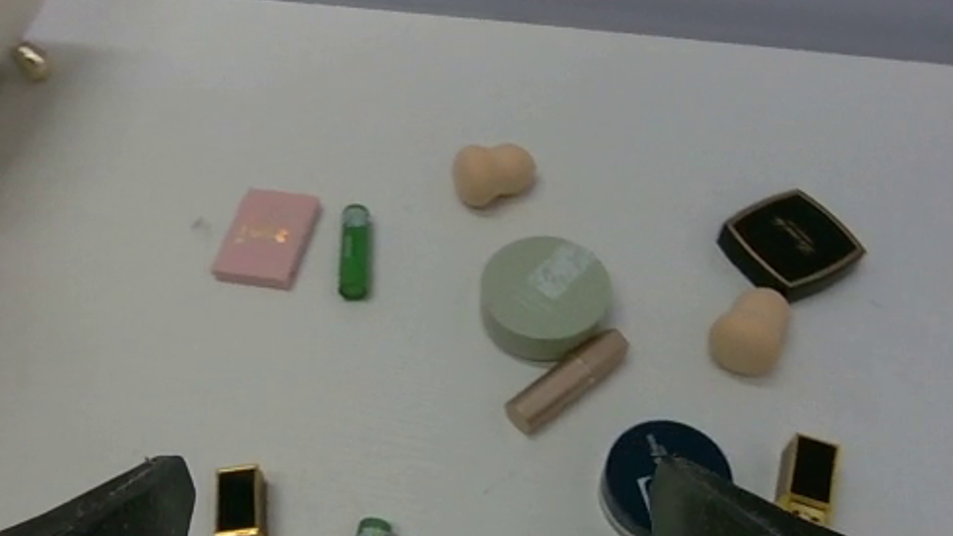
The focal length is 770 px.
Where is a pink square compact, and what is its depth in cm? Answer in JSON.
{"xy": [267, 237], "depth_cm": 50.4}
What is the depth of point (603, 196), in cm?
51.6
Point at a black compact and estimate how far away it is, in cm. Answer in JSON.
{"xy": [791, 243], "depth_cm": 46.5}
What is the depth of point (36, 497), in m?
0.43
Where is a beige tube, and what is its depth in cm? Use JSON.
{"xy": [568, 382], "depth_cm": 42.6}
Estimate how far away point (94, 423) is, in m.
0.45
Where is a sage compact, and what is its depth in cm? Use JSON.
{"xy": [546, 294], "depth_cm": 44.3}
